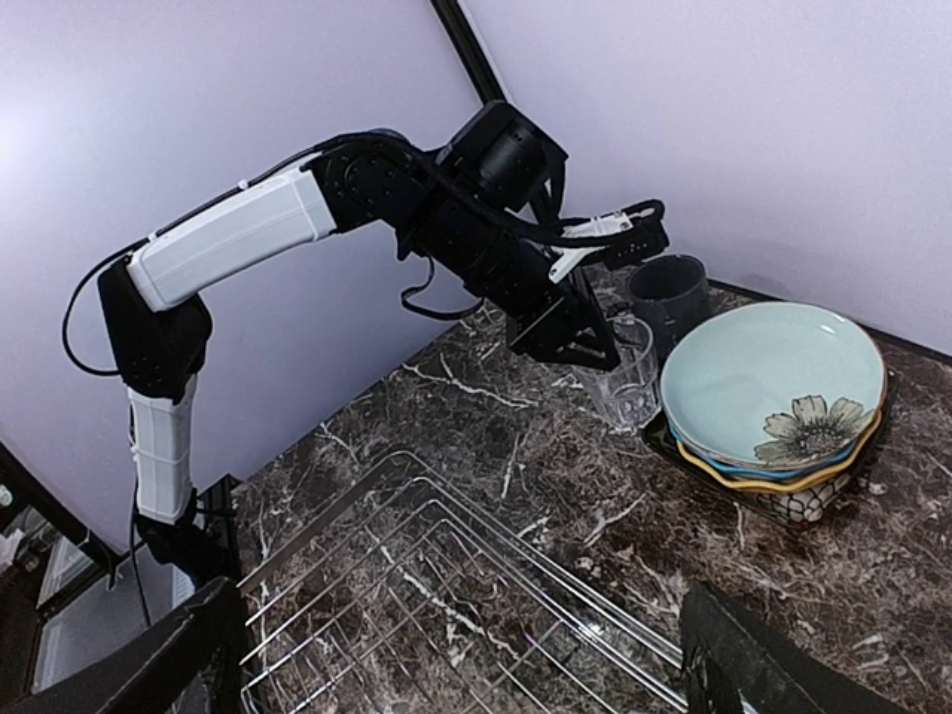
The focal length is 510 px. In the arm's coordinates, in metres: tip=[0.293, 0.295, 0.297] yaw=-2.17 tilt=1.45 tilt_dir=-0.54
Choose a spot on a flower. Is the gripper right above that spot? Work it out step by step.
Flower: at (811, 435)
Spot straight below the gripper: below the image
Gap right in the image: about 0.184 m
Gap up in the image: about 0.188 m
Image right, in the arm's axes = (cos(yaw), sin(yaw)) = (cos(-2.17), sin(-2.17)) = (-0.564, -0.826)
Image up, in the arm's axes = (-sin(yaw), cos(yaw)) = (0.826, -0.564)
Move = gap right * image right + gap up * image up = 0.184 * (-0.564, -0.826) + 0.188 * (0.826, -0.564) = (0.052, -0.258) m
Target = tip + move = (0.293, 0.295) + (0.052, -0.258) = (0.345, 0.037) m
Length of the move = sqrt(0.052^2 + (-0.258)^2) = 0.263 m
Lined up (within 0.02 m)? 0.263 >= 0.02, so no
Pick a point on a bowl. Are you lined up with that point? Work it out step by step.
Bowl: at (775, 386)
Spot straight below the gripper: below the image
Gap right in the image: about 0.184 m
Gap up in the image: about 0.252 m
Image right, in the arm's axes = (cos(yaw), sin(yaw)) = (cos(-2.17), sin(-2.17)) = (-0.564, -0.826)
Image up, in the arm's axes = (-sin(yaw), cos(yaw)) = (0.826, -0.564)
Move = gap right * image right + gap up * image up = 0.184 * (-0.564, -0.826) + 0.252 * (0.826, -0.564) = (0.104, -0.294) m
Target = tip + move = (0.293, 0.295) + (0.104, -0.294) = (0.397, 0.001) m
Length of the move = sqrt(0.104^2 + (-0.294)^2) = 0.312 m
Lined up (within 0.02 m)? 0.312 >= 0.02, so no
